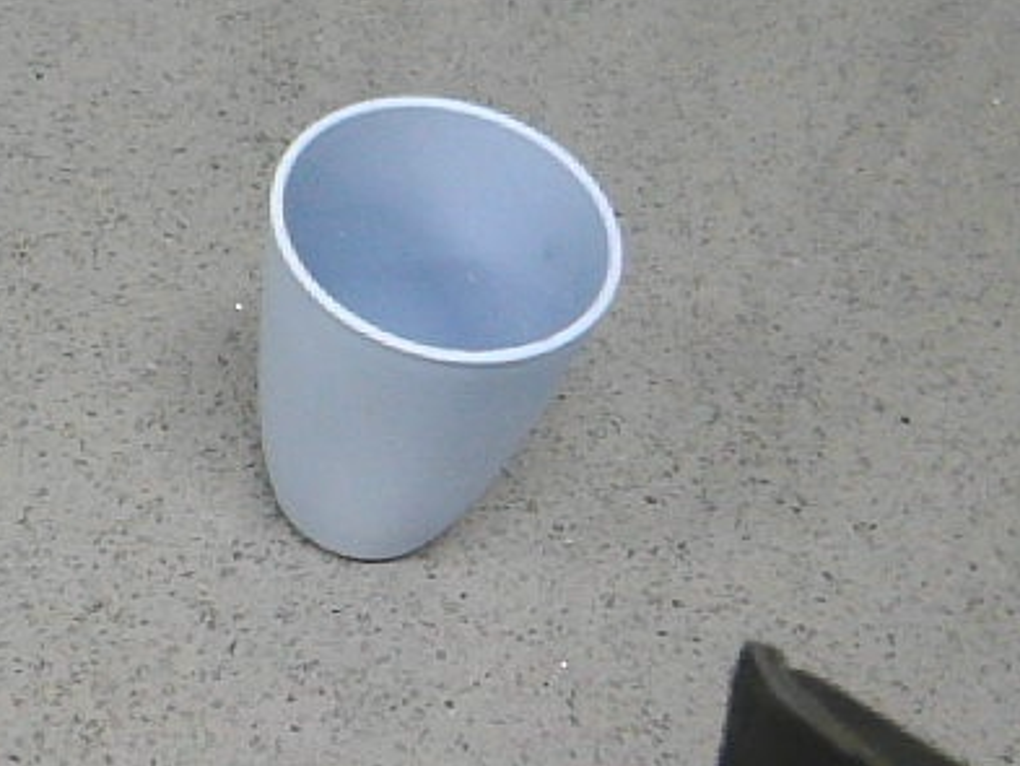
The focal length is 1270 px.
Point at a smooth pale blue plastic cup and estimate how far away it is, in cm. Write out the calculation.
Position in the image: (442, 247)
Edges: (419, 545), (456, 103)
Size in the image = sqrt((456 - 419)^2 + (545 - 103)^2) = 444 px
Actual size: about 11.3 cm
Distance = focal length * actual size / size in the image = 1270 * 11.3 / 444 = 32.3 cm
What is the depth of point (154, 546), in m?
0.339
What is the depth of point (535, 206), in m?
0.302
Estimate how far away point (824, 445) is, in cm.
39.4
